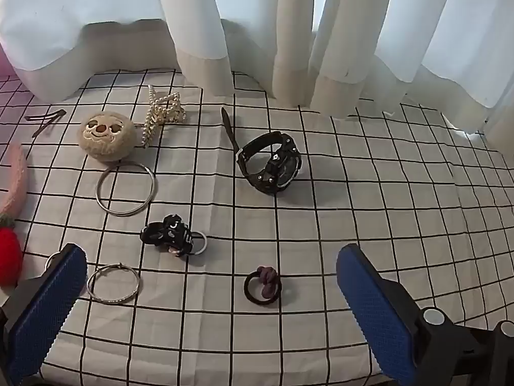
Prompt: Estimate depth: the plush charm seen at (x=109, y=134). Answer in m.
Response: The camera is 0.351 m from the plush charm seen at (x=109, y=134).

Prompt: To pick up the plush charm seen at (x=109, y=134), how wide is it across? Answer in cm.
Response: Around 6.4 cm across.

